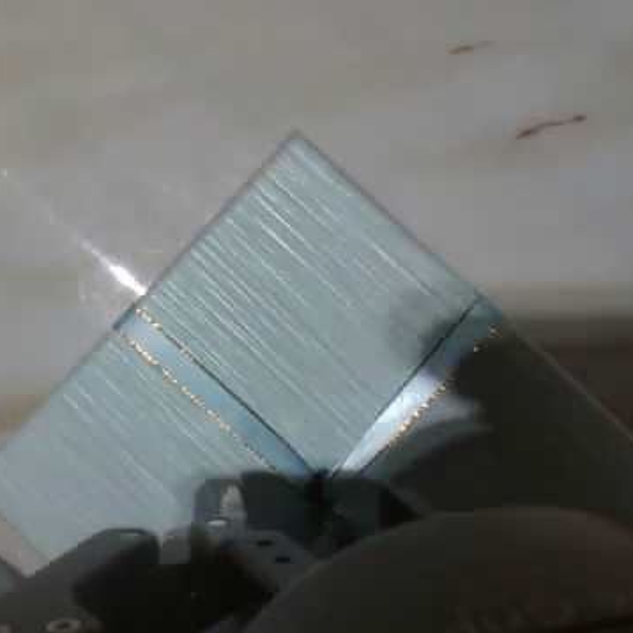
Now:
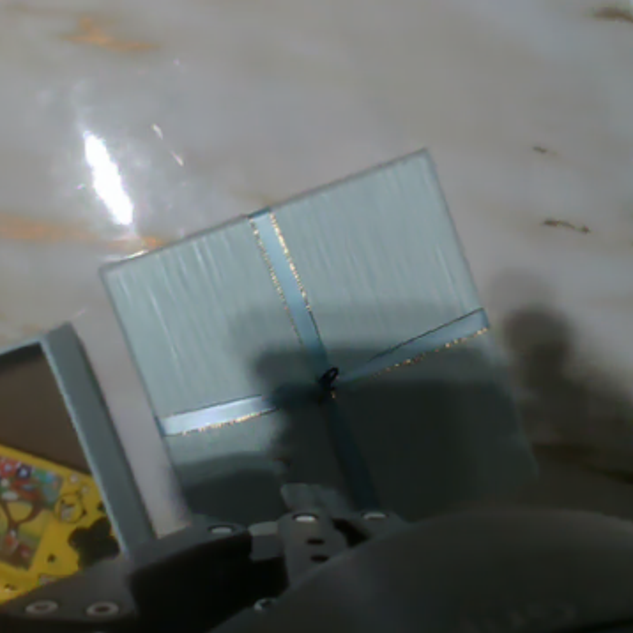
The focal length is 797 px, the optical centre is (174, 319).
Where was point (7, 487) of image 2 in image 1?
out of view
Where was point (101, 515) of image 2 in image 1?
out of view
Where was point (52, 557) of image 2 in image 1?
out of view
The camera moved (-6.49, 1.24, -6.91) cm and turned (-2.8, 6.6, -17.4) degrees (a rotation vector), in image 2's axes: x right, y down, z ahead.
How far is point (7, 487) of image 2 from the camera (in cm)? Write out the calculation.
Match in image 1: out of view, so can't triangulate
Estimated depth: about 36.6 cm
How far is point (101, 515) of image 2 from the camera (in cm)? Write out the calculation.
Match in image 1: out of view, so can't triangulate
Estimated depth: about 36.2 cm
